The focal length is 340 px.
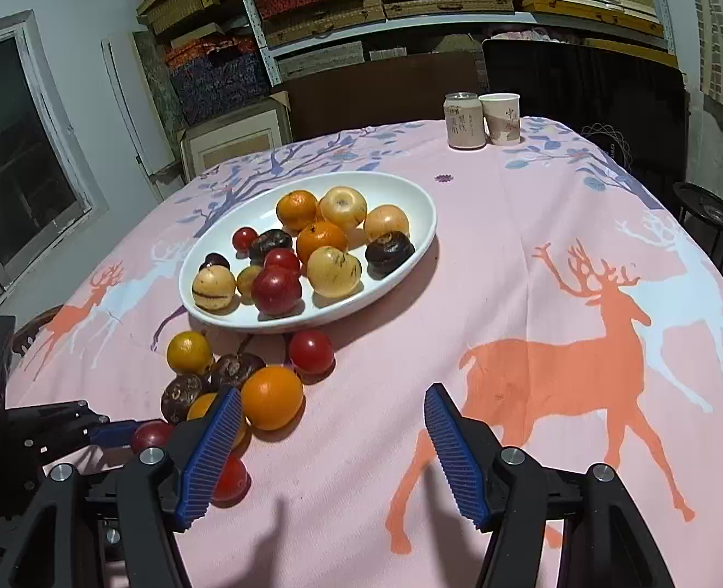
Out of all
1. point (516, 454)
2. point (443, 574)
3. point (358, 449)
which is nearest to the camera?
point (516, 454)

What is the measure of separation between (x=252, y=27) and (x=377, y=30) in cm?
56.4

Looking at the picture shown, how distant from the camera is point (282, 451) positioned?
0.586 ft

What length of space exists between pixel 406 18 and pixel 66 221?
1.67 m

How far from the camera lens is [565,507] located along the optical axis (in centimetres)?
5.8

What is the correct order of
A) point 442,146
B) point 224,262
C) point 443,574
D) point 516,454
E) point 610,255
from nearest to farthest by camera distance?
point 516,454 < point 443,574 < point 610,255 < point 224,262 < point 442,146

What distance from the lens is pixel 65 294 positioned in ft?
3.23

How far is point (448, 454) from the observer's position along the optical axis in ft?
0.29

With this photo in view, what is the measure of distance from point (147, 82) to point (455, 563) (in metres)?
1.99

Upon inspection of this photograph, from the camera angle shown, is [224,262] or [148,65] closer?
[224,262]

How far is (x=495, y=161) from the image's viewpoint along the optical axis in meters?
0.44

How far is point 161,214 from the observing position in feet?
1.83

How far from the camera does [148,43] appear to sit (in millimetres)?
1133

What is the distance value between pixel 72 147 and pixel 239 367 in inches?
60.88

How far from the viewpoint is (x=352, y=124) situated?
4.352 ft

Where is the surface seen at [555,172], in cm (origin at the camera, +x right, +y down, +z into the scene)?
(26.1, -16.1, 37.4)

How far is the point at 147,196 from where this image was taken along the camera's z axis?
1.37 m

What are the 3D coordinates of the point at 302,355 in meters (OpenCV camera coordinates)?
(-0.037, 0.039, 0.209)

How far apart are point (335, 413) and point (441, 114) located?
4.469 feet

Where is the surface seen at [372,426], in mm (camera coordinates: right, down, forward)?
(7, 75, 181)

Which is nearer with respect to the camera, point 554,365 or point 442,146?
point 554,365

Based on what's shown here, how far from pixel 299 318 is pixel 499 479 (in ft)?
0.55
